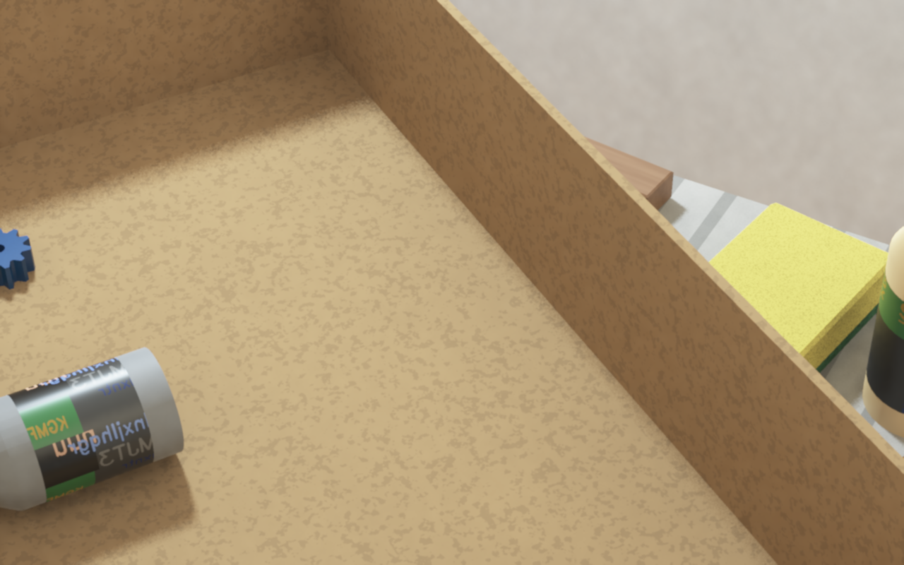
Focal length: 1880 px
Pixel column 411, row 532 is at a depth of 86 cm.
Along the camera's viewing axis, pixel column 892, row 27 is 129 cm out.
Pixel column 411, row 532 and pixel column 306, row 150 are 30 cm apart.
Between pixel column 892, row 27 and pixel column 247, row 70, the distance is 45 cm.
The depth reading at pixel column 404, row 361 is 95 cm.
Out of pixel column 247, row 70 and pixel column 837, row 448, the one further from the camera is pixel column 247, row 70.
